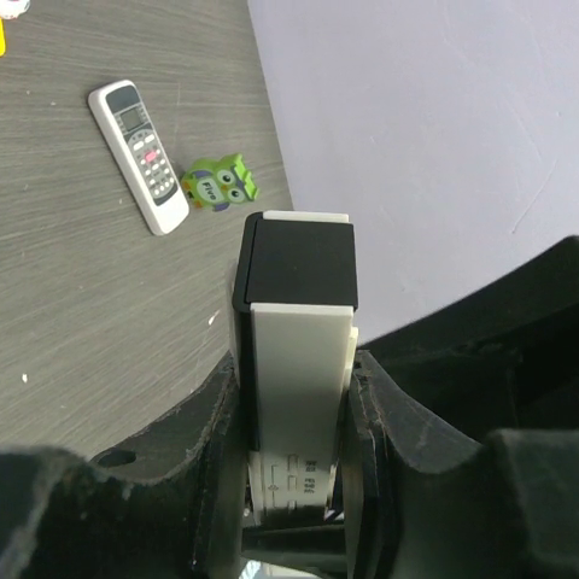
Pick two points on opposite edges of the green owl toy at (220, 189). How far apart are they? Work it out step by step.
True size ≈ 5.2 cm
Endpoints: (211, 159), (226, 208)
Size in pixels = √((226 - 211)² + (208 - 159)²) = 51 px
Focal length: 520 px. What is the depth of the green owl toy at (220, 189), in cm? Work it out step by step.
Depth = focal length · true size / size in pixels = 520 · 5.2 / 51 = 53.0 cm
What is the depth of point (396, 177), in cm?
77.8
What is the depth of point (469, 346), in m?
0.163
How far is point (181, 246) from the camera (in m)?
0.525
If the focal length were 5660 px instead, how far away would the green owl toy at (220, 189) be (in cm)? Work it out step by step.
Depth = focal length · true size / size in pixels = 5660 · 5.2 / 51 = 577.1 cm
